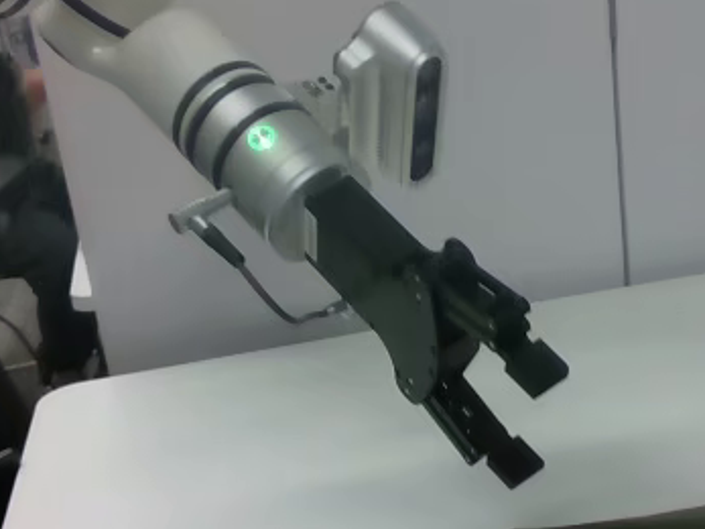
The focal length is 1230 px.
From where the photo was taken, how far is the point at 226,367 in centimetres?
86.1

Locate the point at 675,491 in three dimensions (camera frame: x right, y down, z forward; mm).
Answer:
(159, 112, 594)

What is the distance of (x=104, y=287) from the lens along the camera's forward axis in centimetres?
89.5

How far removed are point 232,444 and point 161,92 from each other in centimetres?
24.1

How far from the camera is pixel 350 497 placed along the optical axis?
63.7 centimetres

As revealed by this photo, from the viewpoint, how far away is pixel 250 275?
897 millimetres

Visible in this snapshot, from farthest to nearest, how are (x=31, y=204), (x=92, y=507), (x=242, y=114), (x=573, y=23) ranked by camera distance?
(x=31, y=204) → (x=573, y=23) → (x=92, y=507) → (x=242, y=114)

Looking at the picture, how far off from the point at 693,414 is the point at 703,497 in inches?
3.99

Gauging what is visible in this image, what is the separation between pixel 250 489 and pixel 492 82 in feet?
1.186

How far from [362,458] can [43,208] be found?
1.261 m

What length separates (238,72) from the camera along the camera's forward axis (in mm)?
570

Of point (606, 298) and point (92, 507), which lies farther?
point (606, 298)

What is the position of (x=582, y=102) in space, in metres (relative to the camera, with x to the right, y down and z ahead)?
(0.166, -0.117, 0.888)

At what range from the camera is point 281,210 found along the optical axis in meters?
0.538

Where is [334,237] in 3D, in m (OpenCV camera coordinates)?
(-0.008, -0.012, 0.530)

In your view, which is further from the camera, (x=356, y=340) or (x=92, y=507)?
(x=356, y=340)

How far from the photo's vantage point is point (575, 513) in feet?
1.925

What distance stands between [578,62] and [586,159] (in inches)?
2.84

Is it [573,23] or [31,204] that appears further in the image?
[31,204]

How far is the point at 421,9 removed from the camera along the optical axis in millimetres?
852

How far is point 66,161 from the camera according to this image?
0.870 metres

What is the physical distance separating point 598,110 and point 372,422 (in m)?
0.310

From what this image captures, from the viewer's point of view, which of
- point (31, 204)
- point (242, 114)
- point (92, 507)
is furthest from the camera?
point (31, 204)
